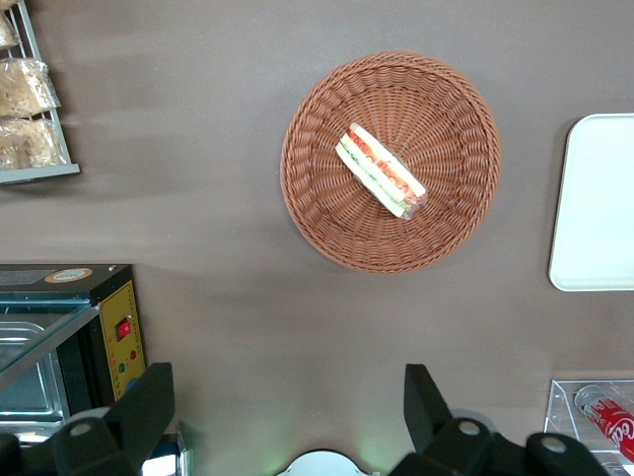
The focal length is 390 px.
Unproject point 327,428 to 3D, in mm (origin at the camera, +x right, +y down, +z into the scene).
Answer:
(19, 345, 703)

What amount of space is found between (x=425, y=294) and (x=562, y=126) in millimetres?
316

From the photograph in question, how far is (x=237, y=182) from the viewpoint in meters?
0.596

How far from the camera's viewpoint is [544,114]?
21.83 inches

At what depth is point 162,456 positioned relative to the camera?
0.644m

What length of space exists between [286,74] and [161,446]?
63.3 centimetres

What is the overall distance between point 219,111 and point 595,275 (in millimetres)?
628

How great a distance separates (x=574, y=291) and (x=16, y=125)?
0.856 metres

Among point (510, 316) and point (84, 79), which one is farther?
point (510, 316)

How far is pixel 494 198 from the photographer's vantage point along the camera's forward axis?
58.8 cm

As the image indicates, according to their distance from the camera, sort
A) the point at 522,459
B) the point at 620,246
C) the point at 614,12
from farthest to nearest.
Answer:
the point at 620,246, the point at 614,12, the point at 522,459

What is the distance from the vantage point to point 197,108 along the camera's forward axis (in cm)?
57.1

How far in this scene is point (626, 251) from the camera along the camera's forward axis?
1.957ft

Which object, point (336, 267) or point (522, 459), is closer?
point (522, 459)

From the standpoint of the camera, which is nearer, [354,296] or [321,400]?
[354,296]

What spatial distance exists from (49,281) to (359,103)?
0.505 metres

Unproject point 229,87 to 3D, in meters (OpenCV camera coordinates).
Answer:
(-0.124, -0.213, 0.562)

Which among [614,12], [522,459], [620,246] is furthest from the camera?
[620,246]

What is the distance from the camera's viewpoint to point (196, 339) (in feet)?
2.186

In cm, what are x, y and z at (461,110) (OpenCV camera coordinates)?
(19.2, -17.0, 52.3)

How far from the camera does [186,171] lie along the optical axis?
595 millimetres

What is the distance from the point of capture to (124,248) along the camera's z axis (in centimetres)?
62.9

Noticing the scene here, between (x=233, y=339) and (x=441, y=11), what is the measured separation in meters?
0.583
